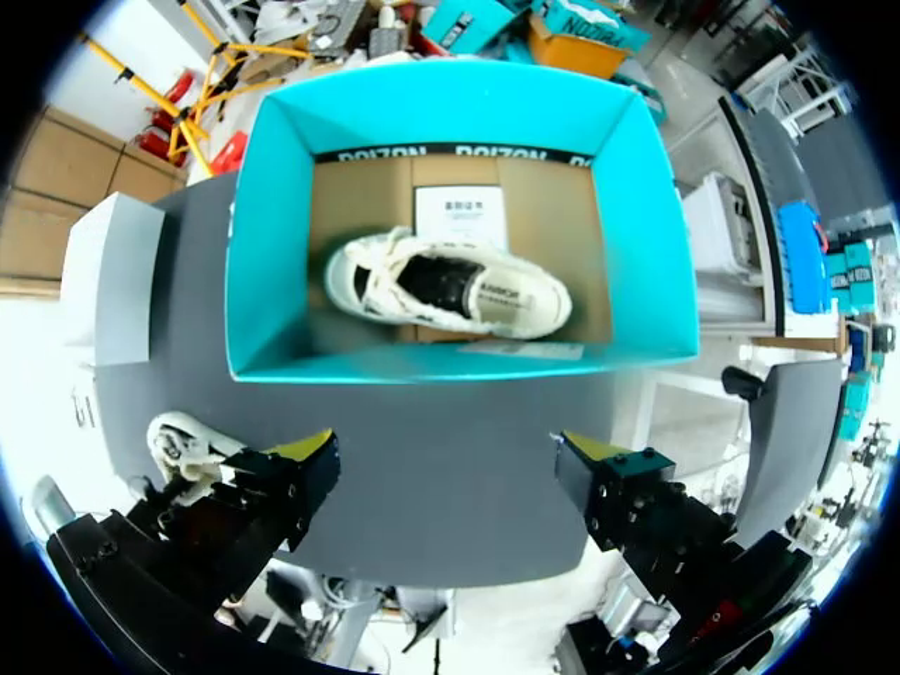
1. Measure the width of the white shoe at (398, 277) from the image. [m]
0.079 m.
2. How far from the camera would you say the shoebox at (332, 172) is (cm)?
33.5 cm.
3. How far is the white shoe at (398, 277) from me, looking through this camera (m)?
0.278 m.
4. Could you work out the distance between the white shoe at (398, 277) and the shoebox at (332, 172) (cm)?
20.3 cm.
